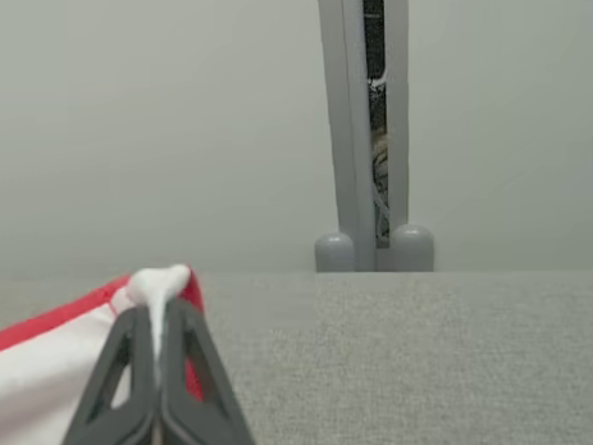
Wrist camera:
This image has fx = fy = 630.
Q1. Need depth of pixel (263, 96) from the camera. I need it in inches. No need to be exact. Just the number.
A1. 23

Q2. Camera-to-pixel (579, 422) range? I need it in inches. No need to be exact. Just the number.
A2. 10

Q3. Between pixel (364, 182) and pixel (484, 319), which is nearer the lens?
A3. pixel (484, 319)

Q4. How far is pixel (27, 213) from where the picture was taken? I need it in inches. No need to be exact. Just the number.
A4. 26

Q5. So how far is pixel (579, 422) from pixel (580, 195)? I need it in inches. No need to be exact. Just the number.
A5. 16

